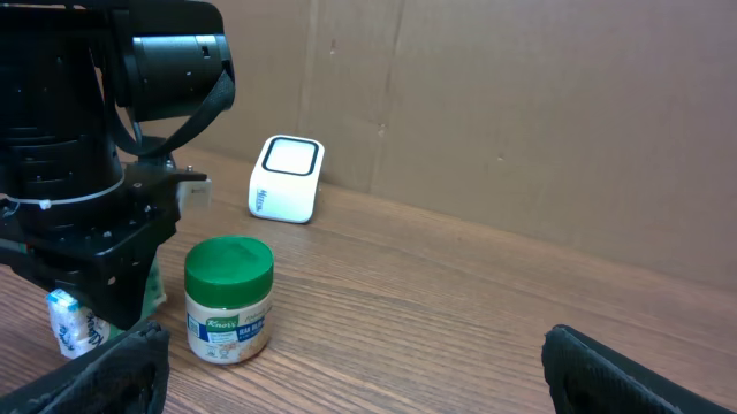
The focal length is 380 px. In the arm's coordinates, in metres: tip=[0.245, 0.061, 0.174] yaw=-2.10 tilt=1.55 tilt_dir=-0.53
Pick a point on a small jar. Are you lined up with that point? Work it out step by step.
Small jar: at (228, 263)
Where the gripper would land, going straight down: below the picture
Offset right in the picture: about -0.087 m
Offset up in the picture: about 0.157 m
Picture right, in the arm's axes = (cos(yaw), sin(yaw)) = (cos(-2.10), sin(-2.10)) = (-0.505, -0.863)
Picture up, in the arm's axes = (-sin(yaw), cos(yaw)) = (0.863, -0.505)
Move = offset right * picture right + offset up * picture up = -0.087 * (-0.505, -0.863) + 0.157 * (0.863, -0.505) = (0.179, -0.004) m
Target = tip + move = (0.245, 0.061) + (0.179, -0.004) = (0.424, 0.057) m
Distance to move = sqrt(0.179^2 + (-0.004)^2) = 0.179 m
Lined up (within 0.02 m)? 0.179 >= 0.02, so no
